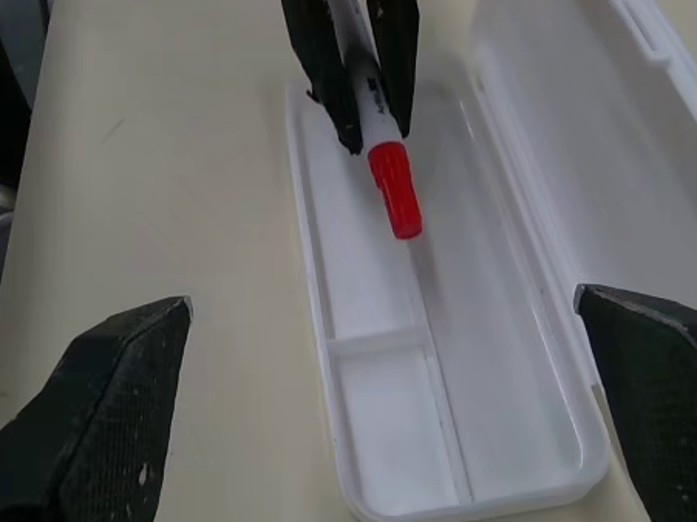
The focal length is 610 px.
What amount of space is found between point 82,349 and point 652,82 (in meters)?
0.16

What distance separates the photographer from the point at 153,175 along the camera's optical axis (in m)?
0.28

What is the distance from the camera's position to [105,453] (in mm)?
66

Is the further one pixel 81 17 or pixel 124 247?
pixel 81 17

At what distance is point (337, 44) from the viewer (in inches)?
8.75

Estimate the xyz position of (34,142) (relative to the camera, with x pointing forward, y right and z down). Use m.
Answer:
(0.302, -0.160, -0.060)

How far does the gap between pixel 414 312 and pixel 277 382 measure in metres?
0.06

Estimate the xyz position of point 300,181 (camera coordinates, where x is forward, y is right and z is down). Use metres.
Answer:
(0.269, -0.022, -0.035)

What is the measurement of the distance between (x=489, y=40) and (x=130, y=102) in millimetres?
182

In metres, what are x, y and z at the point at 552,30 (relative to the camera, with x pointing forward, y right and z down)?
(0.224, 0.075, -0.085)

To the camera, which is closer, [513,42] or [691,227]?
[691,227]

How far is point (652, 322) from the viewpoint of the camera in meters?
0.08

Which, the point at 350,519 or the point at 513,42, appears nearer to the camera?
the point at 350,519

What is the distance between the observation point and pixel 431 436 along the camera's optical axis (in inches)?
8.52

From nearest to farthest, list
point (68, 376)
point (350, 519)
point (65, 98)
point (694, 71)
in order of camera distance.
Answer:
point (68, 376), point (694, 71), point (350, 519), point (65, 98)

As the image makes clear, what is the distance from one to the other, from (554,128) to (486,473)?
131 mm

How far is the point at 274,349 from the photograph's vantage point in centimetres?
23.8

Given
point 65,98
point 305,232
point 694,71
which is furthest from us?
point 65,98

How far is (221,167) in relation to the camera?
11.16 inches

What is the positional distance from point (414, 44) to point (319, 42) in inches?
1.47

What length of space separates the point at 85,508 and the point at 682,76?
16.6 centimetres

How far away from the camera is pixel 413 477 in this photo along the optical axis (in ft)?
0.69

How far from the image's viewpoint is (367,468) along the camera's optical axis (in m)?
0.21
